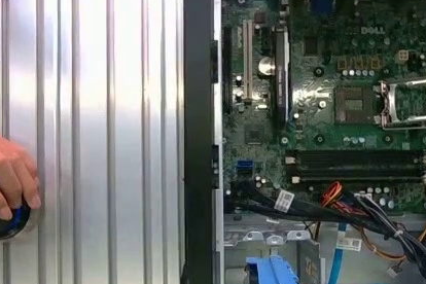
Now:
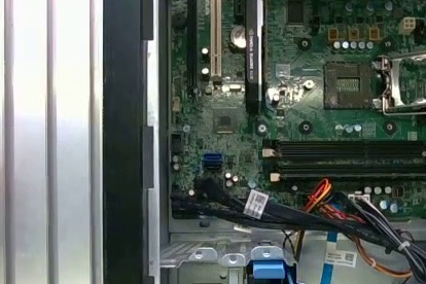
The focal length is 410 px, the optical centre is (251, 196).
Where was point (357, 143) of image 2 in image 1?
[361, 152]
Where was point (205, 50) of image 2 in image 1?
[239, 78]
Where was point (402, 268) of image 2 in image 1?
[398, 253]
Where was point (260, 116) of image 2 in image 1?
[283, 131]
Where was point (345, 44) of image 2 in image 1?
[351, 72]
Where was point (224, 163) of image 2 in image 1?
[254, 168]
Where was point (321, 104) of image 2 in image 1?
[332, 120]
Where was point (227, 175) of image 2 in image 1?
[257, 178]
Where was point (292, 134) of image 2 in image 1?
[309, 144]
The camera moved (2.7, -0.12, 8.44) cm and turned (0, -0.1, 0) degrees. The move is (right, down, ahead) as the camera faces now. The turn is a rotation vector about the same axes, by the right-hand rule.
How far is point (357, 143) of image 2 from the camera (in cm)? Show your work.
Match in image 1: (361, 152)
Lens distortion: small
Corrected for the turn = (361, 152) rotated by (0, 0.1, 0) degrees = (362, 152)
Disparity in y = 152 - 143 = 9 px, too small to triangulate
Depth by eye ~ 35.4 cm
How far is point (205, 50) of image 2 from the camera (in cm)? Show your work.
Match in image 1: (239, 78)
Lens distortion: small
Corrected for the turn = (239, 78) rotated by (0, 0.1, 0) degrees = (240, 78)
Disparity in x = 240 - 205 = 35 px
Pixels from centre = 240 - 251 = -11 px
Depth = (focal length * move right - pixels from centre * move ahead) / disparity = (410 * 2.7 - (-11) * 8.44) / 35 = (1107 - (-92.84)) / 35 = 1199.84 / 35 = 34.3 cm
